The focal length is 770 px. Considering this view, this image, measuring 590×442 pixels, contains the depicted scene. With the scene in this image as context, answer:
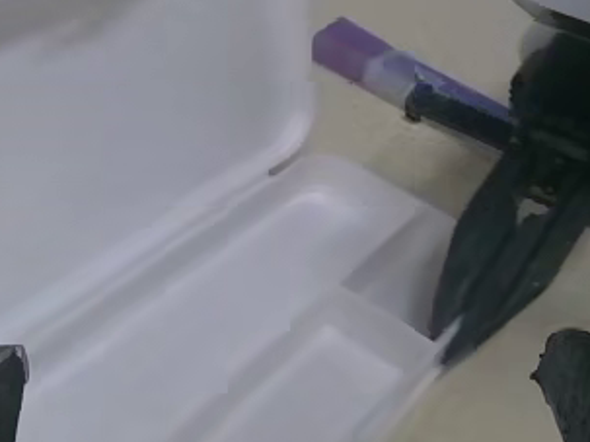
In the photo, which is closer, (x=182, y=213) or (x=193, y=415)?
(x=193, y=415)

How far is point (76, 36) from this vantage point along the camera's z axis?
22.2cm

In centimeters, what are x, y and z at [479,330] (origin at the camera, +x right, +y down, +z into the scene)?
(5.7, 3.4, 24.4)

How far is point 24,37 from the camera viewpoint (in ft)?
0.673

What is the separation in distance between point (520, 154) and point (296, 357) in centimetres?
9.4

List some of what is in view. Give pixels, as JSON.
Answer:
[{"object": "purple marker", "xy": [407, 78]}]

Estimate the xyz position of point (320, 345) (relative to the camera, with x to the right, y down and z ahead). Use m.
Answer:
(0.008, 0.040, 0.248)

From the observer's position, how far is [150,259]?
9.95 inches

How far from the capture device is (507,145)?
25.9 cm

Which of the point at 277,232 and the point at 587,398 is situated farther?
the point at 277,232

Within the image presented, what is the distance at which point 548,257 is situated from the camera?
0.240 meters

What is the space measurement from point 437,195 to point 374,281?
0.064 m

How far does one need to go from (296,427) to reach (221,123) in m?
0.122

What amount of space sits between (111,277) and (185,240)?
31 millimetres

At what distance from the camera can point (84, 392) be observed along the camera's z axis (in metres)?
0.214

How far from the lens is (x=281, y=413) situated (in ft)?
0.739

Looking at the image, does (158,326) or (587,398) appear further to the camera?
(158,326)

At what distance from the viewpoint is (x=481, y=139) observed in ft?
0.937
